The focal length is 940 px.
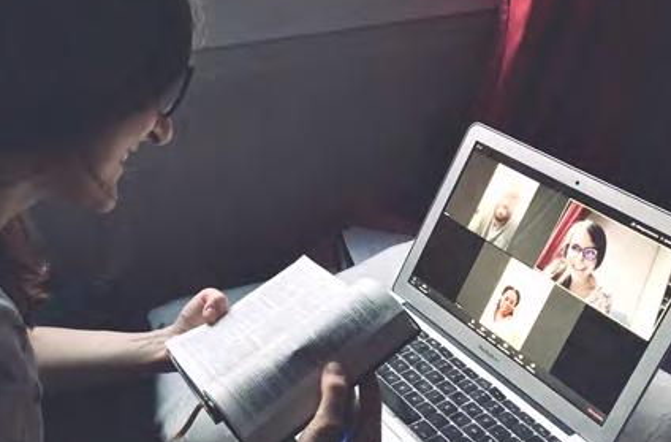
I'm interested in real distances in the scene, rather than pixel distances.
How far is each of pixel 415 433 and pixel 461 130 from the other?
0.79 metres

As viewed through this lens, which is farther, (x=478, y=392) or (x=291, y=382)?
(x=478, y=392)

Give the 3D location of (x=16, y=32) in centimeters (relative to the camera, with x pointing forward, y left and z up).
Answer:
(63, 22, 13)

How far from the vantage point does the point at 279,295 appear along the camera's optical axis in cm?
96

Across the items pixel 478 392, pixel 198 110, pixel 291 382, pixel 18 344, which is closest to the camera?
pixel 18 344

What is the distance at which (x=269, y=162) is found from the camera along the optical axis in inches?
57.6

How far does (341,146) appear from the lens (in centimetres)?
152

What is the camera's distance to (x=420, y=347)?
1.05m

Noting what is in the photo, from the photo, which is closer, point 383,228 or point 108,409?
point 108,409

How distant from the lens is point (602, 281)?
0.92 metres

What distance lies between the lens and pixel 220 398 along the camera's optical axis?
82 cm

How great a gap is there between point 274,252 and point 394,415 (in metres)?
0.62

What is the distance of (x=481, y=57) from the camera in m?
1.59

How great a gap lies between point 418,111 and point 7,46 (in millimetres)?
1017

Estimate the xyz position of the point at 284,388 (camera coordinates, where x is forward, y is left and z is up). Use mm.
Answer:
(820, 45, -147)

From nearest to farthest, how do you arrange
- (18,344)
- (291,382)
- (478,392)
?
(18,344), (291,382), (478,392)

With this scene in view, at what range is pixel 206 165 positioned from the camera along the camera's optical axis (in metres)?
1.40

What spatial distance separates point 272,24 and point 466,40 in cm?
38

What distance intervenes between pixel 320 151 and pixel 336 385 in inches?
29.3

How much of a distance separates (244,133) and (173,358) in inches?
22.4

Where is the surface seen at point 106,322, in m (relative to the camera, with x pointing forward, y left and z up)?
(1.17, 0.29, -0.13)

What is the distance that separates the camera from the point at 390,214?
4.97ft

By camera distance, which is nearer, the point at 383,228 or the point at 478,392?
the point at 478,392
